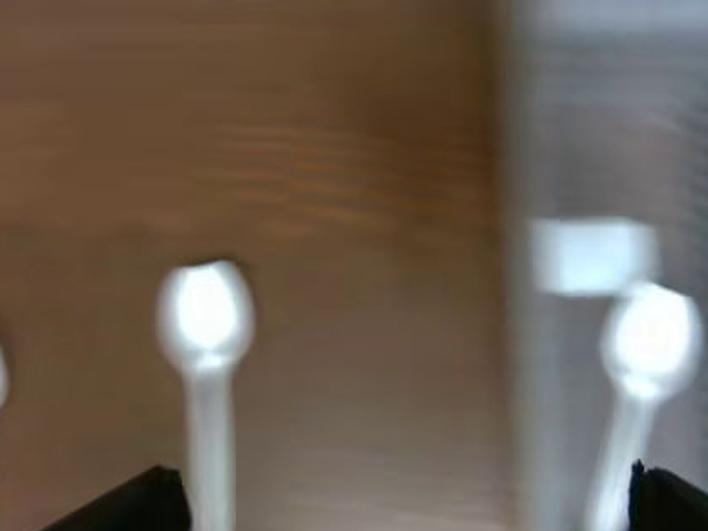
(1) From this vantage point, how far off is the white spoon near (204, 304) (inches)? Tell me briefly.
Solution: About 13.4 inches.
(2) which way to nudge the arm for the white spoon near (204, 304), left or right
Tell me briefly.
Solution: Looks like left.
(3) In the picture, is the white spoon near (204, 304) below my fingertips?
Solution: No.
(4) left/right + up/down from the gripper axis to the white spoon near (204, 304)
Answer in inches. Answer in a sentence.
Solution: You'd move 4.8 inches left and 3.1 inches down.
